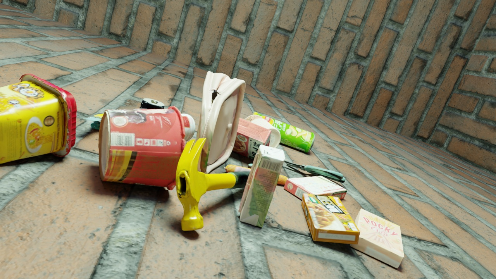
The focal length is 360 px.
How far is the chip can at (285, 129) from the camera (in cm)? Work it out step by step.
Edges: (253, 113), (314, 136)
Actual size across the view ≈ 21.8 cm
Size in pixels = √((314 − 253)² + (136 − 113)²) = 65 px
Distance from the camera = focal length × actual size ÷ size in pixels = 360 × 21.8 ÷ 65 = 120.7 cm
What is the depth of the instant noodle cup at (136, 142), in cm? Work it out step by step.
Edges: (98, 146), (184, 146)
Actual size across the view ≈ 13.6 cm
Size in pixels = 184 − 98 = 86 px
Distance from the camera = focal length × actual size ÷ size in pixels = 360 × 13.6 ÷ 86 = 56.9 cm
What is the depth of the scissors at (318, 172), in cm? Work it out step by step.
Edges: (284, 162), (345, 178)
Actual size across the view ≈ 16.5 cm
Size in pixels = √((345 − 284)² + (178 − 162)²) = 63 px
Distance from the camera = focal length × actual size ÷ size in pixels = 360 × 16.5 ÷ 63 = 94.3 cm
